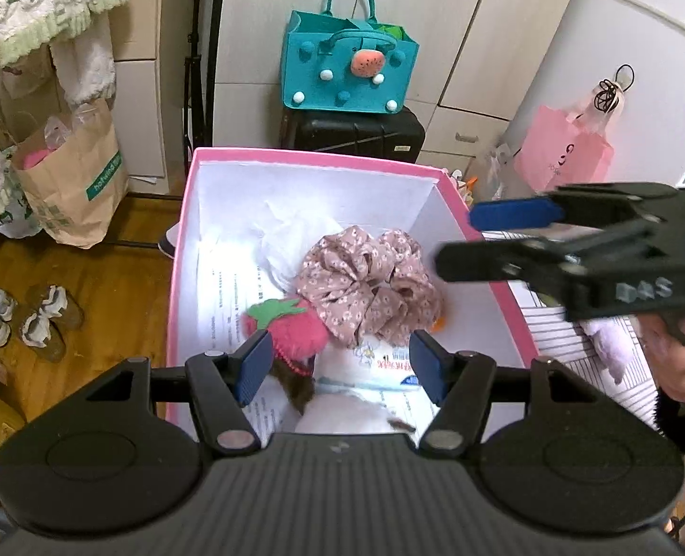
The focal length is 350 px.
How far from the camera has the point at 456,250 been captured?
14.7 cm

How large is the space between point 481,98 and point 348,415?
46.42 inches

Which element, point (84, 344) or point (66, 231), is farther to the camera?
point (84, 344)

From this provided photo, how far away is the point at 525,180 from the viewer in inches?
39.90

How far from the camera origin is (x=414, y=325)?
0.255m

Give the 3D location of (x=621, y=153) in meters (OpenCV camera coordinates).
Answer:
(0.776, -0.326, 0.708)

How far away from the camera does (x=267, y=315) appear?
243mm

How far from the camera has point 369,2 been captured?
680 mm

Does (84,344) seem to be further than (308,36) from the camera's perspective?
Yes

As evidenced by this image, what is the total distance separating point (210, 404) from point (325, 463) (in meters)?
0.035

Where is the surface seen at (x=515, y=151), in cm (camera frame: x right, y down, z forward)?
(63.9, -45.4, 113.5)

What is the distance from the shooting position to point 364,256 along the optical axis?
231 mm

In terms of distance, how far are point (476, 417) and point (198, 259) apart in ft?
0.872

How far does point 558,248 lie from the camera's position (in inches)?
4.36

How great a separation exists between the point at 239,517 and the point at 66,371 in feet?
3.543

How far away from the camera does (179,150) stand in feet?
3.745

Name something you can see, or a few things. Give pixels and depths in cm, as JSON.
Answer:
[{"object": "pink plush strawberry", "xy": [293, 329], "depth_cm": 23.4}, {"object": "floral fabric scrunchie", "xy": [366, 284], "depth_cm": 24.7}, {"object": "teal felt tote", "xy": [343, 70], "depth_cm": 68.5}, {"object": "black suitcase", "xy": [357, 134], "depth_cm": 79.7}]

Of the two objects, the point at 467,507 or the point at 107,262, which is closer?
the point at 467,507
